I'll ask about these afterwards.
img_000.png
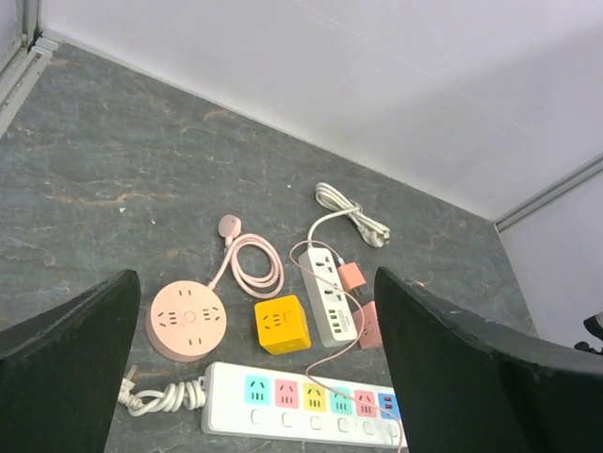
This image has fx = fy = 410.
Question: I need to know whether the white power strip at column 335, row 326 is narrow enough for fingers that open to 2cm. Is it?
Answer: no

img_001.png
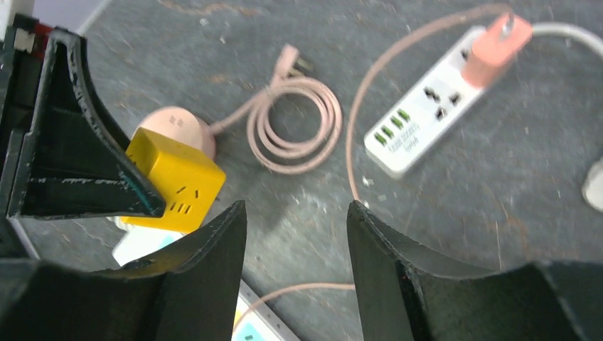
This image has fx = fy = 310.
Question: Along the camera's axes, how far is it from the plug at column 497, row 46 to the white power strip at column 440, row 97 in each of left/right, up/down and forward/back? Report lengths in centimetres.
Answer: 2.3 left; 2.9 down; 4.7 forward

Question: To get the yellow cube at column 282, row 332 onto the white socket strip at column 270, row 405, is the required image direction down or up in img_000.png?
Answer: down

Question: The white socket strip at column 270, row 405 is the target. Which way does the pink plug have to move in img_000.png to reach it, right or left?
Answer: left

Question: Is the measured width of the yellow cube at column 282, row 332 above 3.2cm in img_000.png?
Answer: yes

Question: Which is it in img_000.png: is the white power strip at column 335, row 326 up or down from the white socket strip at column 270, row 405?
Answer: up

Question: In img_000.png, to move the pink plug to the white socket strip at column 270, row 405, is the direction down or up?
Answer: down

